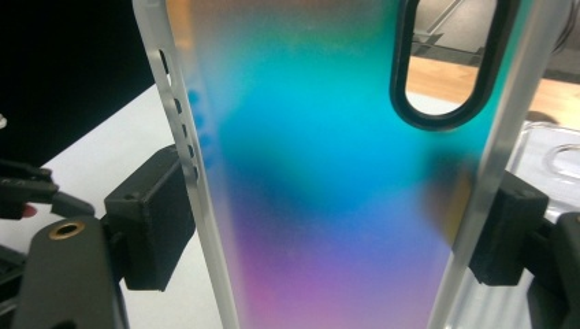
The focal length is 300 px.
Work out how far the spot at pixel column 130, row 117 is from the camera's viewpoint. 20.2 inches
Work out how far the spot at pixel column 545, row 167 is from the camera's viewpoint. 10.3 inches
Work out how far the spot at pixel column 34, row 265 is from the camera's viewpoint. 2.4 inches
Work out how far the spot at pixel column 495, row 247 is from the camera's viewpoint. 3.0 inches
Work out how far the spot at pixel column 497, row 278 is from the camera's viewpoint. 3.2 inches
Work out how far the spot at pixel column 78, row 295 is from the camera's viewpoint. 2.1 inches
